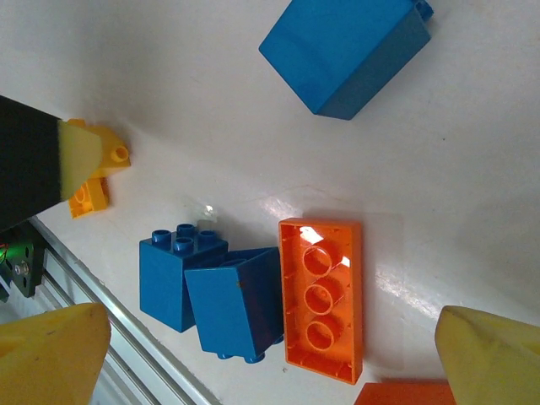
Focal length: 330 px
What's the distance from my viewpoint to the upside-down red-orange plate brick at pixel x=322, y=299, in millimeters? Tell me briefly. It's about 135 mm away.
Does the point at x=479, y=285 lie farther from the camera than the point at x=170, y=67? No
How far into the scene is the point at x=203, y=313, counting from the camera, in millimeters? Tell me briefly. Approximately 144 mm.
camera to the point at x=203, y=283 distance pls
(in millimeters) Tell me briefly. 142 mm.
camera to the point at x=444, y=138 distance pls
(in millimeters) Tell me briefly. It's roughly 112 mm from the lens.
How far apart, point to point, are the upside-down red-orange plate brick at pixel x=322, y=299 and the point at x=444, y=138, in millimeters? Tell me briefly. Approximately 76 mm.
How far does the point at x=333, y=103 lie from the point of view of this shot, in millimeters? Tell me briefly. I'd say 104 mm.
